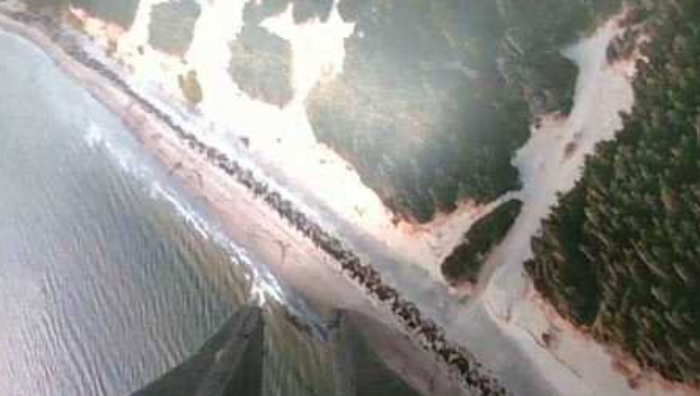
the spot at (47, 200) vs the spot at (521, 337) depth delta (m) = 0.041
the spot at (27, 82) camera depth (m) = 0.166
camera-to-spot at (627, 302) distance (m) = 0.124
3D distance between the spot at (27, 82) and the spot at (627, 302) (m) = 0.144
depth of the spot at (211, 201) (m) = 0.155
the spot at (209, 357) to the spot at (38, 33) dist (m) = 0.098
